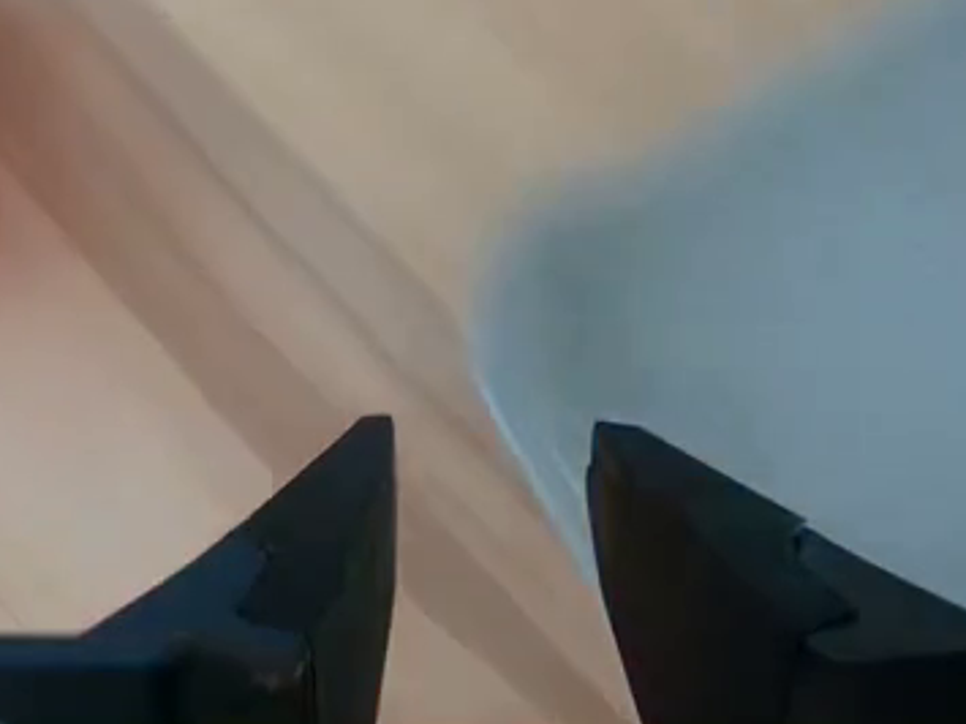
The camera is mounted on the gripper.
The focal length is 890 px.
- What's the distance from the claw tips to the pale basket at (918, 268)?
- about 15.5 cm
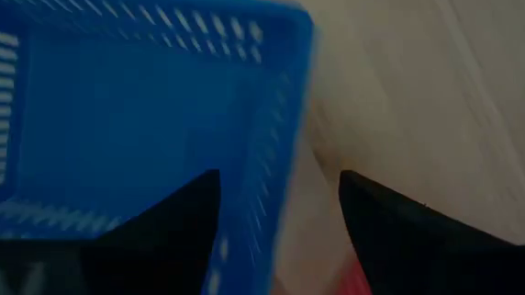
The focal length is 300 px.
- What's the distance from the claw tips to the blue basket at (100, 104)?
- about 10.7 cm
